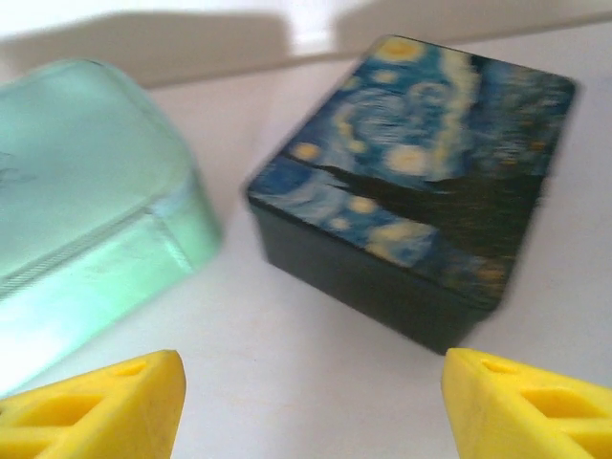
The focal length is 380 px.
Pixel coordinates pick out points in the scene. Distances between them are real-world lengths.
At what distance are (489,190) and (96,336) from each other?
12.23 inches

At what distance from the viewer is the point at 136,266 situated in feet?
0.91

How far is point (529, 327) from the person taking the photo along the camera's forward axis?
0.916 feet

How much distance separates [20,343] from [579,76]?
2.049ft

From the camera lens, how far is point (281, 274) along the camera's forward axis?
0.32 meters

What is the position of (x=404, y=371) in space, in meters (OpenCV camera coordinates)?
(0.070, 0.103, 0.266)

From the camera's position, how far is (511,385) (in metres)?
0.07

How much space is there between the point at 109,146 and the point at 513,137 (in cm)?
30.6

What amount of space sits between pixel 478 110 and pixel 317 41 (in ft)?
0.99

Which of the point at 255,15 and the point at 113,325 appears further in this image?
the point at 255,15

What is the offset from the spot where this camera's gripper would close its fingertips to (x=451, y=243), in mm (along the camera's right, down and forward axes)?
(86, -25, 133)

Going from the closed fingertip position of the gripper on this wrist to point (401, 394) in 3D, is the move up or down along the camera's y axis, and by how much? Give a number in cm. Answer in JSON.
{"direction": "down", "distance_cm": 8.0}

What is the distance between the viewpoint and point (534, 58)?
484 millimetres

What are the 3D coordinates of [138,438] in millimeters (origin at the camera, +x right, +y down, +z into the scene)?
(-32, 40, 71)

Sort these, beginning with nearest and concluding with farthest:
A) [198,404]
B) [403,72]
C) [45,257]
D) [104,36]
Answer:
[45,257] < [198,404] < [403,72] < [104,36]

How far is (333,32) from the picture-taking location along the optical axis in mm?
511

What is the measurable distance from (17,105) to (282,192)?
0.27 meters

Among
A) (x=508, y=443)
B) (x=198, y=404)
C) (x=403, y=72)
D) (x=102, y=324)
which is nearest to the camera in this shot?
(x=508, y=443)

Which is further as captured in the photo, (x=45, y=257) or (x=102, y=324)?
(x=102, y=324)

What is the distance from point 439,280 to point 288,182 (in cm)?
11.8

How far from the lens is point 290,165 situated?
10.65 inches

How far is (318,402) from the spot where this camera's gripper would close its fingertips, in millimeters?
185

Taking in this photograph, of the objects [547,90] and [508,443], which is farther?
[547,90]

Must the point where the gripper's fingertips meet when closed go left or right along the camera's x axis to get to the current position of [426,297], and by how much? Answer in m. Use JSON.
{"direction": "right", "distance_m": 0.069}

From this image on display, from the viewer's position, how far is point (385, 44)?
35.6 centimetres

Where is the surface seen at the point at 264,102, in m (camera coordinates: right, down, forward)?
(-0.052, -0.154, 0.463)

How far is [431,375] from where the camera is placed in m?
0.26
